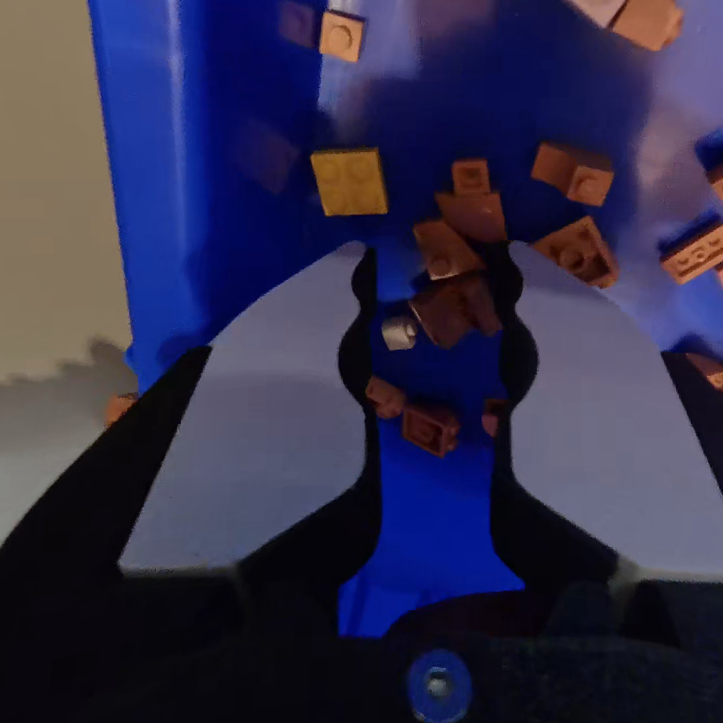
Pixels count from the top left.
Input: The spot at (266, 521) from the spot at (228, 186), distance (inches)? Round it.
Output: 2 inches
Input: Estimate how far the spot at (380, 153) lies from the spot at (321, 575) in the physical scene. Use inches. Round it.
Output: 4 inches
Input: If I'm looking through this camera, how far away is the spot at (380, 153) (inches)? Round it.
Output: 5 inches
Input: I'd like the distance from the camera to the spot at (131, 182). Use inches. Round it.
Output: 4 inches
